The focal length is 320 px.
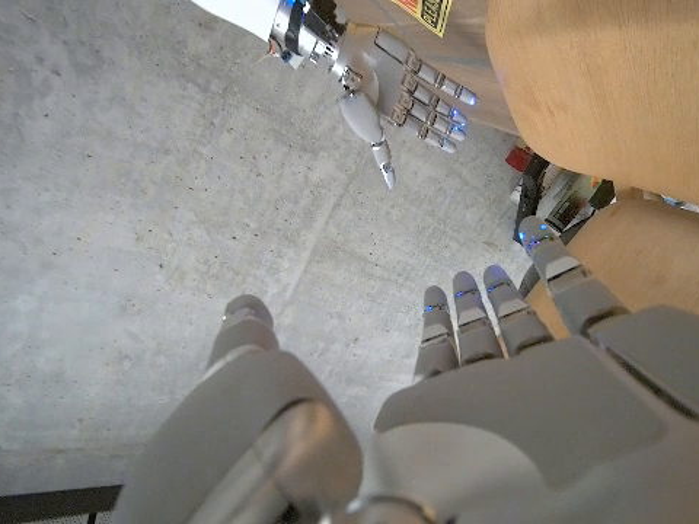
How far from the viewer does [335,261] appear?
3.856 feet

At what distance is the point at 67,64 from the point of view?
0.741m

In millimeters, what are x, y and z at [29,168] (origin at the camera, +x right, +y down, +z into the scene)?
(-656, -177, 786)

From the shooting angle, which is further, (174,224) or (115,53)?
(174,224)

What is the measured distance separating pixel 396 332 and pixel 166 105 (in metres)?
1.121

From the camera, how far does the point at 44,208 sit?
0.824m

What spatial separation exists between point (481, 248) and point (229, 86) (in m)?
1.121

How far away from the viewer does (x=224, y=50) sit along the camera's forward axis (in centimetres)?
80.5

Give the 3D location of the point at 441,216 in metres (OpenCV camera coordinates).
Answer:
(0.375, -0.166, 1.257)

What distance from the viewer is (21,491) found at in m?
1.142

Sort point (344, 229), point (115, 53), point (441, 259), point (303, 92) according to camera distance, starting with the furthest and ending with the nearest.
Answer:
point (441, 259)
point (344, 229)
point (303, 92)
point (115, 53)

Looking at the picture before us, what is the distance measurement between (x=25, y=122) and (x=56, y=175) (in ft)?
0.318

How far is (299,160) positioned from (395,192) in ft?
1.136

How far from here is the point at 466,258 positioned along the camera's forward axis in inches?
56.12

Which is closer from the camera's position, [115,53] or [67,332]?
[115,53]

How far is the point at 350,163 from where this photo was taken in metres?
1.026

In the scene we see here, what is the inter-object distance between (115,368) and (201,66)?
32.71 inches

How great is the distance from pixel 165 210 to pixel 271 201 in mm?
261

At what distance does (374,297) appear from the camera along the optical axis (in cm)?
133.2

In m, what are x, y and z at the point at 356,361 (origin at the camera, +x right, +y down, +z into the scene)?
(0.039, 0.426, 1.480)

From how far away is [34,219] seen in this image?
82.6cm

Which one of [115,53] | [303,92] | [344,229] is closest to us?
[115,53]
